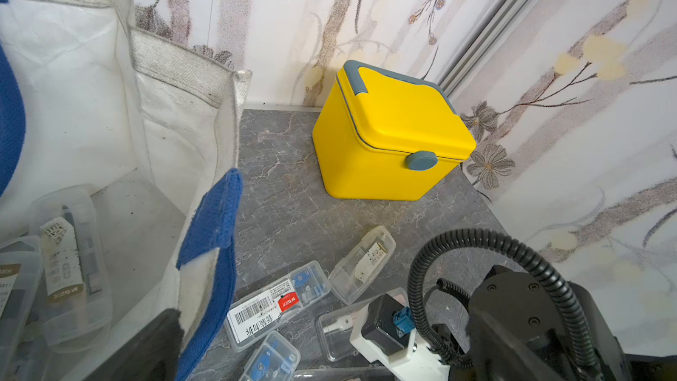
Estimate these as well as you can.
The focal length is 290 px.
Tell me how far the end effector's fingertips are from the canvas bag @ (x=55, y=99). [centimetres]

26.4 cm

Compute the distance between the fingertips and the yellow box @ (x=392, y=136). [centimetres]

29.2 cm

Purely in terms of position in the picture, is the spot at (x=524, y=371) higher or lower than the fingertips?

lower

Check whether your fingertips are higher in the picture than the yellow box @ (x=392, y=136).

no

